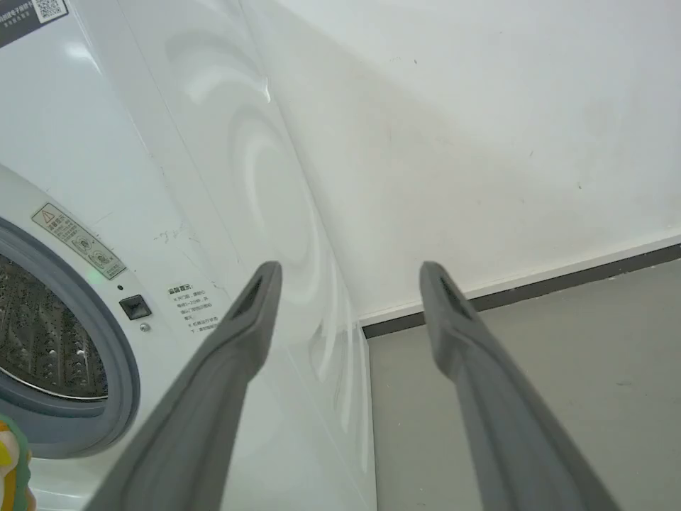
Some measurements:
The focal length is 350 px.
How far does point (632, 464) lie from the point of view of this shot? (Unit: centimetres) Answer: 48.9 centimetres
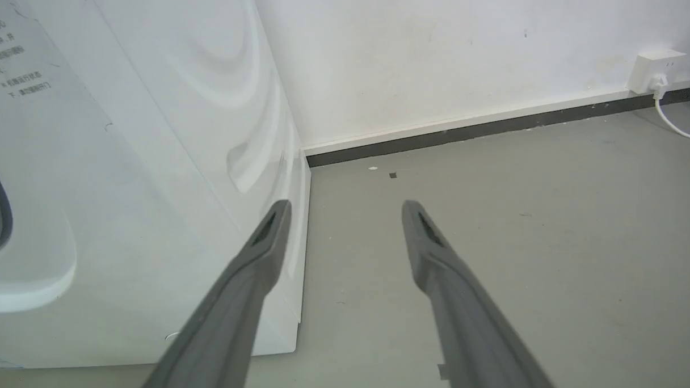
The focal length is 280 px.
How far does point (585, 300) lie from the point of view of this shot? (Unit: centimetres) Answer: 43.3 centimetres
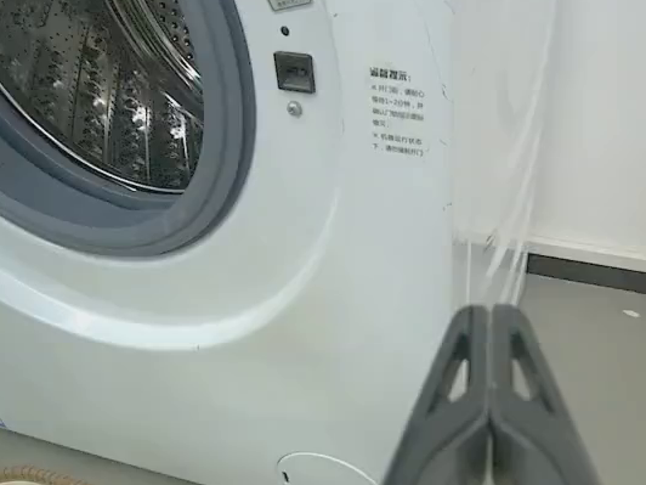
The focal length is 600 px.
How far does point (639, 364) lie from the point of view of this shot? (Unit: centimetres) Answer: 75.8 centimetres
